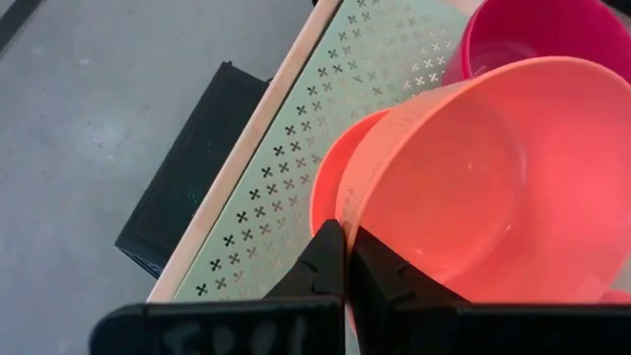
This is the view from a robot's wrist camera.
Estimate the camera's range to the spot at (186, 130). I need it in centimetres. Roughly 67.3 centimetres.
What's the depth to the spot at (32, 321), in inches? Maybe 39.6 inches.
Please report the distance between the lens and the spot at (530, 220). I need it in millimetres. Roughly 146 millimetres.
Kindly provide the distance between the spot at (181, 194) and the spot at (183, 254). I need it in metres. That's roughly 0.489 metres.
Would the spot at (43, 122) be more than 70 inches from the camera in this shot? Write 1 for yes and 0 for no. 0
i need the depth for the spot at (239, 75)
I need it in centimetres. 70.8 centimetres from the camera.
